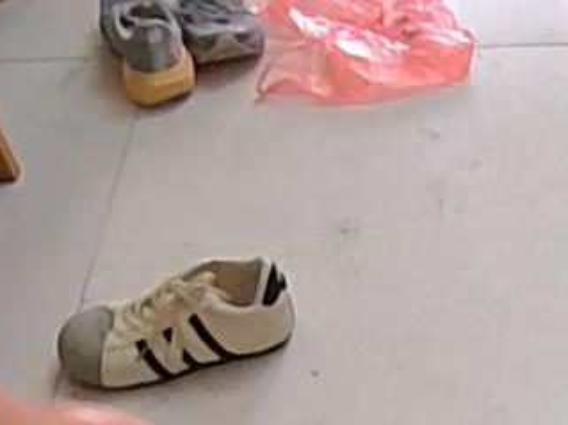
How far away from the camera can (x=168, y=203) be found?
4.682 feet

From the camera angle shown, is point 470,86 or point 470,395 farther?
point 470,86

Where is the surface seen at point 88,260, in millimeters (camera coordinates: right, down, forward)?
(-258, 65, 1433)

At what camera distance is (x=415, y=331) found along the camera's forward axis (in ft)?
3.717

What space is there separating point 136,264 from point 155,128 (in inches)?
8.65

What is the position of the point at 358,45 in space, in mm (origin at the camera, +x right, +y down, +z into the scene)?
(111, -248, 1517)

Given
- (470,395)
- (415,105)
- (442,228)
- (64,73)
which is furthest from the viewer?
(64,73)

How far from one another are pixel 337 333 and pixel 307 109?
0.434 m

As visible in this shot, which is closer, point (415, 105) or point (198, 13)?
point (415, 105)

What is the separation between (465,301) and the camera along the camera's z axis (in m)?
1.159

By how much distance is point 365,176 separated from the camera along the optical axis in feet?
4.404

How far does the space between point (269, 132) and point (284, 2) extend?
275 mm

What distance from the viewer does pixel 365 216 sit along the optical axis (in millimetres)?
1283

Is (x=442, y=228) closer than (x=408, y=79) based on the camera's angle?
Yes

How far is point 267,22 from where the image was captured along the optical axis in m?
1.580

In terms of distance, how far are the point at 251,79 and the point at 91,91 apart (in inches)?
9.22

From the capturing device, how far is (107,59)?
1598mm

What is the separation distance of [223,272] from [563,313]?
384 mm

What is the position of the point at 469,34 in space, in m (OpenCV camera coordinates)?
(0.272, -0.264, 1.487)

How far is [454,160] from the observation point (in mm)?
1388

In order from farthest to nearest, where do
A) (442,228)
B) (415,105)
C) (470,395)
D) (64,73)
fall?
1. (64,73)
2. (415,105)
3. (442,228)
4. (470,395)

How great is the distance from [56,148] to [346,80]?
1.385 feet

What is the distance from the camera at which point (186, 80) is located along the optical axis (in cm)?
149.1
